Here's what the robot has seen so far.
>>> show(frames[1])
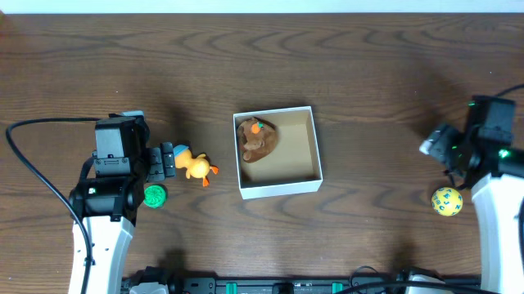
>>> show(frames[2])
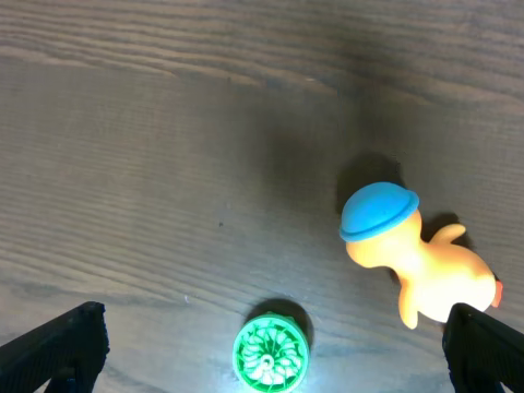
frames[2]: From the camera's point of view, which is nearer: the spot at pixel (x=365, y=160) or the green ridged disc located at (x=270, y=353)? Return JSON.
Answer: {"result": "green ridged disc located at (x=270, y=353)"}
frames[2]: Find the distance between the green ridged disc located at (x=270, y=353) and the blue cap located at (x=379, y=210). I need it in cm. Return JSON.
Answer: {"result_cm": 11.6}
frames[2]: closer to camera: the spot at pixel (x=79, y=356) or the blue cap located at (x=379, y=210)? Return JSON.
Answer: {"result": "spot at pixel (x=79, y=356)"}
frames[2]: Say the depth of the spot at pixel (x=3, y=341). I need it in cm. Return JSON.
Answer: {"result_cm": 29.0}
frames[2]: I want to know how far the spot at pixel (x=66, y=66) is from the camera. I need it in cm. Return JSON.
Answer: {"result_cm": 31.9}
